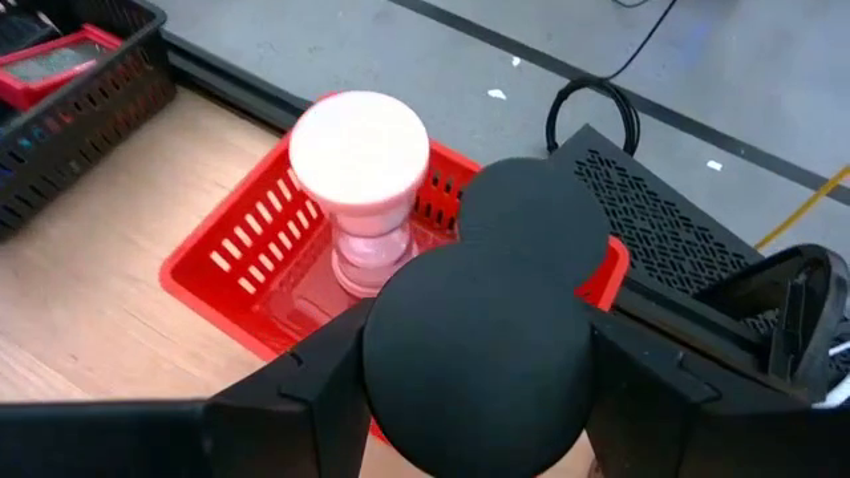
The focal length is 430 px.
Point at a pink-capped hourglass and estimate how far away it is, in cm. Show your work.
Pixel: (360, 179)
Edges: (322, 207), (427, 164)
Span in pixels = sqrt((427 - 322)**2 + (207 - 164)**2) = 113 px
Actual span ~ 3.6 cm
Distance = focal length * actual span / span in pixels = 430 * 3.6 / 113 = 13.7 cm
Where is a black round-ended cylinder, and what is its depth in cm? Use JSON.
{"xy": [485, 319], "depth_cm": 8.7}
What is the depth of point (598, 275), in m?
0.181
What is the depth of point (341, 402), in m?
0.074
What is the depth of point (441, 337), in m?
0.086
